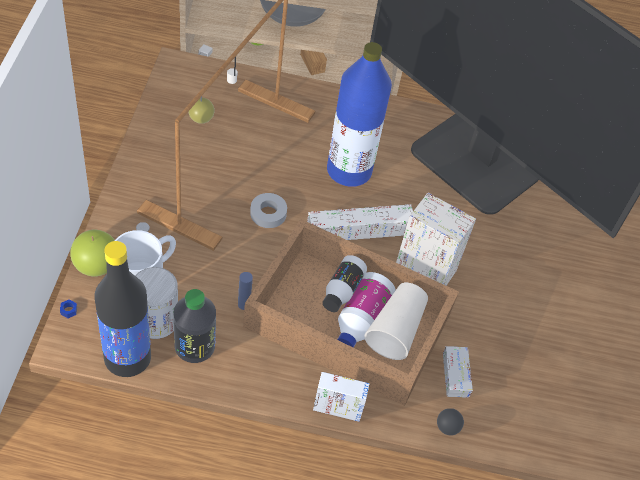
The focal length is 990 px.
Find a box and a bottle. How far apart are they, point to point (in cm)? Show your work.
Box: at (457, 372), depth ≈ 162.1 cm
Bottle: at (359, 118), depth ≈ 171.4 cm
Offset across the image ≈ 45.7 cm
Depth offset = 171.4 - 162.1 = 9.3 cm
Straight-line distance = √(offset across the image² + depth offset²) = √(45.7² + 9.3²) = 46.6 cm
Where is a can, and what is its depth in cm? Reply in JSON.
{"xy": [160, 300], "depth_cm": 154.6}
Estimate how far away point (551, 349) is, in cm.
169.7
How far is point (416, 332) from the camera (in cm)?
168.5
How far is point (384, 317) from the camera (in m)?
1.592
